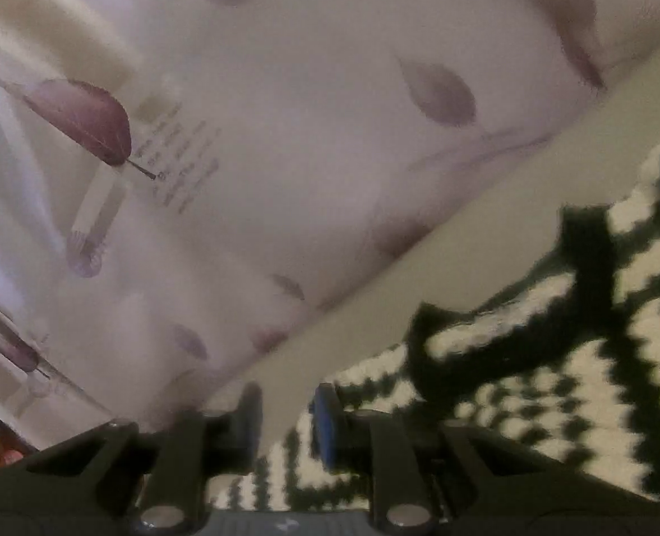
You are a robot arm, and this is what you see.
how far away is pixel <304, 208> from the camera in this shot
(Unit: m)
0.420

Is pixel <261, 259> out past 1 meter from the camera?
no

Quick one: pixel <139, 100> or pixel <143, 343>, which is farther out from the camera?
pixel <143, 343>

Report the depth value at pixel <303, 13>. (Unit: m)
0.318

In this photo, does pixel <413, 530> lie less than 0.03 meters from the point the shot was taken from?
no

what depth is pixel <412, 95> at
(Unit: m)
0.351

